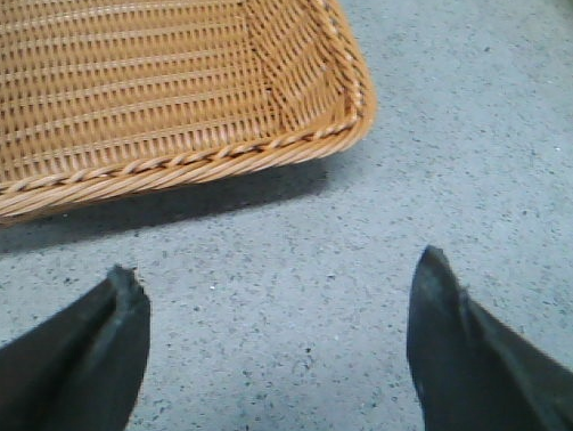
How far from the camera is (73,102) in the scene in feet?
1.069

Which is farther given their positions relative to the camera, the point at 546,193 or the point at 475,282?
the point at 546,193

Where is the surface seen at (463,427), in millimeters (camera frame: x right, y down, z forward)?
(28, 33, 91)

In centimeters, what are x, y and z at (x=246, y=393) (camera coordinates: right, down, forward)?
(-1.9, 8.4, 26.8)

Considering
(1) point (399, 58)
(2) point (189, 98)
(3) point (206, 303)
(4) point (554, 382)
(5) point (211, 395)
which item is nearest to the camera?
(4) point (554, 382)

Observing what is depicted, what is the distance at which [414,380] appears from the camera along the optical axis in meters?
0.109

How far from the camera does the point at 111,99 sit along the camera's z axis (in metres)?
0.329

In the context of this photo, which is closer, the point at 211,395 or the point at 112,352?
the point at 112,352

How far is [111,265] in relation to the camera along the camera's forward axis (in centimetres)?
29.5

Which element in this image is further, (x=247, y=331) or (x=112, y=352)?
(x=247, y=331)

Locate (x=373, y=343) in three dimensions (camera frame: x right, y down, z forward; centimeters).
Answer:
(4.4, 6.4, 28.5)

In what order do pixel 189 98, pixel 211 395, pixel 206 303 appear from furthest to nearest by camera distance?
pixel 189 98, pixel 206 303, pixel 211 395

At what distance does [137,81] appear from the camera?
0.338 meters

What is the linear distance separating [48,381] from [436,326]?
63mm

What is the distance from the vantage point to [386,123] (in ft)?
1.168

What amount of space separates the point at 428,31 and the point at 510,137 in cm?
10.3

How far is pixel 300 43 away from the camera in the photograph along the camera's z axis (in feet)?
1.068

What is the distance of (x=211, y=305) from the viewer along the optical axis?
288 mm

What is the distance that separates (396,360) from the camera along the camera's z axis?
281mm

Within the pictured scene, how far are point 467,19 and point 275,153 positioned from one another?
0.785ft

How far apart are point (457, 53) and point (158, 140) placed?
0.220 m

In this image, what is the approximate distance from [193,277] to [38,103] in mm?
139
